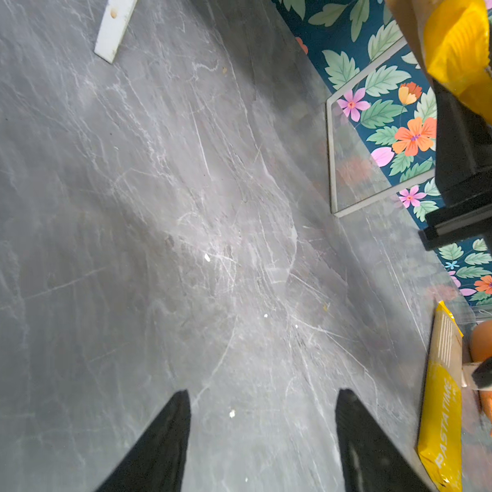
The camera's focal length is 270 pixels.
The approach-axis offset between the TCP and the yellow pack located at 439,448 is 13.8 cm.
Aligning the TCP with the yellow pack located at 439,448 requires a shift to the right.
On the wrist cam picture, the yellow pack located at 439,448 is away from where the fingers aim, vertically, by 27.4 cm down.
